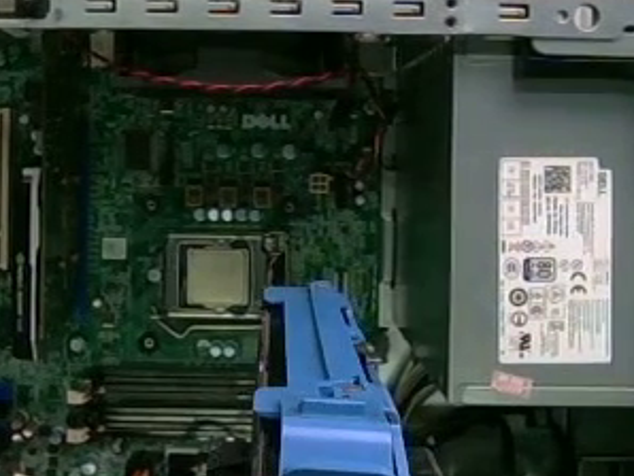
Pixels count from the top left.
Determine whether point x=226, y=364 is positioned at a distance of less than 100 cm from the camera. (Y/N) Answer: Y
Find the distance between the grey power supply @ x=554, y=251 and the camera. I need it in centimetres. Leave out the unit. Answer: 32.2
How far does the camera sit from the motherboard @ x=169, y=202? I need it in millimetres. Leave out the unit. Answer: 451
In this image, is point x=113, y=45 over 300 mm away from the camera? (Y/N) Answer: Y
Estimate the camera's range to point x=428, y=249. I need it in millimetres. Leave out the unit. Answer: 367
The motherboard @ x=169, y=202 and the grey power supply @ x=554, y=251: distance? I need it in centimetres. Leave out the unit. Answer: 21.3
